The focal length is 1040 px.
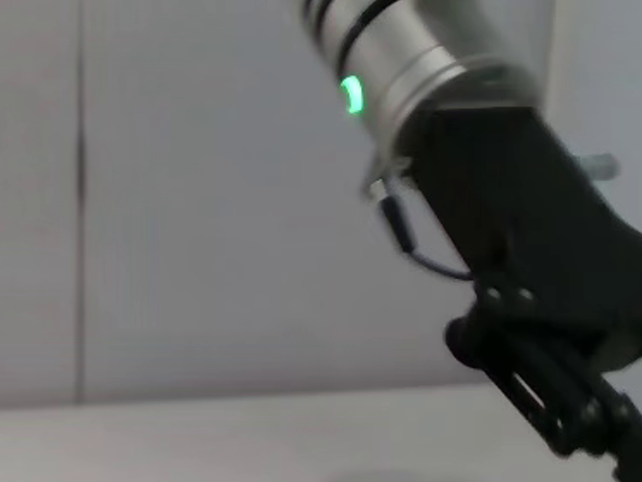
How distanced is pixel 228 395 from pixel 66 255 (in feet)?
0.56

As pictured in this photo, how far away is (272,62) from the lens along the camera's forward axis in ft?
2.67

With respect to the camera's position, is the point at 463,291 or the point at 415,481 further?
the point at 463,291

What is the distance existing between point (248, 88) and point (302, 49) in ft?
0.17

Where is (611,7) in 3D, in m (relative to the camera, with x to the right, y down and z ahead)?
(0.224, -0.179, 0.827)

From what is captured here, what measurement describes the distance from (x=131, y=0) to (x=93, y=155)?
4.54 inches

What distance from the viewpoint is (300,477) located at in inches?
25.37

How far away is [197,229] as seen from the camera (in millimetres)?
811

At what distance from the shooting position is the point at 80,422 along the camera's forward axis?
0.73 m

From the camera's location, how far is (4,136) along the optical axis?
2.469 feet

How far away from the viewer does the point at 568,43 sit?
877 millimetres

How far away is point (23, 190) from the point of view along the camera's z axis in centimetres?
76.2

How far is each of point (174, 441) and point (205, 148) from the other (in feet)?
0.76

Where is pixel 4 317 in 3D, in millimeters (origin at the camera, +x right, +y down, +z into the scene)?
(-235, 57, 767)

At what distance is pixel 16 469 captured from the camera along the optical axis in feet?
2.08

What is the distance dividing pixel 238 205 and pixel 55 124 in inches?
5.96

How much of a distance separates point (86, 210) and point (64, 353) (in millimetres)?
110

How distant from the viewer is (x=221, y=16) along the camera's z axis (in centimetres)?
79.2

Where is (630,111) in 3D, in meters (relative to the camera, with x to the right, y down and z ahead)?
(0.233, -0.097, 0.804)
